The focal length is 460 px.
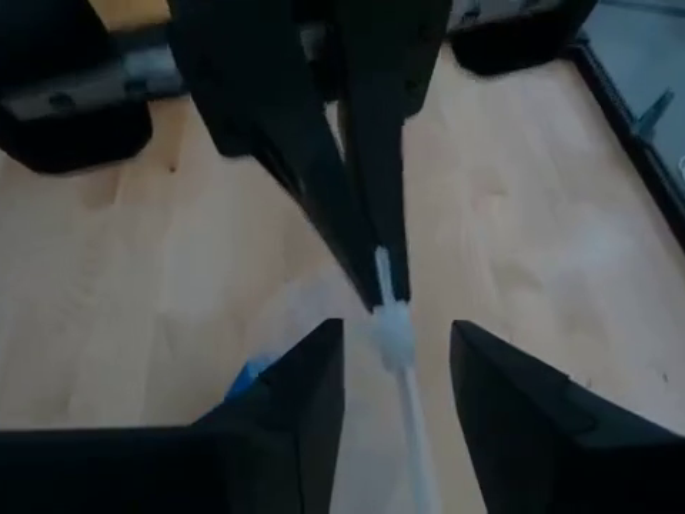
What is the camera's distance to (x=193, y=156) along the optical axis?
394 mm

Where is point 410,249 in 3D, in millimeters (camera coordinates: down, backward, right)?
(-6, -380, 56)

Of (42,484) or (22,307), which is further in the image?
(22,307)

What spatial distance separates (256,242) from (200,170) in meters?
0.084

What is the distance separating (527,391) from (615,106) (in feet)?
1.901

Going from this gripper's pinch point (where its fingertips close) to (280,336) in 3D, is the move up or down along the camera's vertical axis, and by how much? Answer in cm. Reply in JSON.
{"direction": "down", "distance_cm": 3.5}

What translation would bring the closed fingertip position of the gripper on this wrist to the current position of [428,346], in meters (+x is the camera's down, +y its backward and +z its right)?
(0.046, -0.225, 0.049)

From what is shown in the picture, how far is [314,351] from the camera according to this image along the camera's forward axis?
0.277ft

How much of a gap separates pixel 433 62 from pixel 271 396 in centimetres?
9.9

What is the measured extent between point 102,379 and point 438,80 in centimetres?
44.1

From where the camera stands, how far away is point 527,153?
0.474m

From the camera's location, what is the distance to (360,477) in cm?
27.7

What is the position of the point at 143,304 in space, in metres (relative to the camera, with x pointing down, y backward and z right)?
(0.032, -0.314, -0.134)

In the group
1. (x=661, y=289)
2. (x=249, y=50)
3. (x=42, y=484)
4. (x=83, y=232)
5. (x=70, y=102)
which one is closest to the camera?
(x=42, y=484)

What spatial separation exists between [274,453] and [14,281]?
0.334 meters

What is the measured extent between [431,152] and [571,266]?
16.6 cm

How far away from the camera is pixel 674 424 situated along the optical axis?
13.06 inches

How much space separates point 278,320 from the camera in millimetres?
325

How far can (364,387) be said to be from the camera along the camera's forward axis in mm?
309

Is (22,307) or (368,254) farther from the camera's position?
(22,307)

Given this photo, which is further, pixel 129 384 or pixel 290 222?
pixel 290 222

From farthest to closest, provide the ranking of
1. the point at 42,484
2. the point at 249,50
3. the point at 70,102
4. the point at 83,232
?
the point at 83,232, the point at 70,102, the point at 249,50, the point at 42,484

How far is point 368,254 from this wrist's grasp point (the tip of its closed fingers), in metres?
0.023

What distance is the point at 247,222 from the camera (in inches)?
14.44

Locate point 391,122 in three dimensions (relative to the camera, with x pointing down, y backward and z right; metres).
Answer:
(-0.034, -0.115, 0.012)

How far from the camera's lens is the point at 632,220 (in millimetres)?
447

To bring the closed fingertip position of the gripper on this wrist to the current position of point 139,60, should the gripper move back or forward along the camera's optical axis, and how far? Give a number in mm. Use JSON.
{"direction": "forward", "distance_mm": 19}
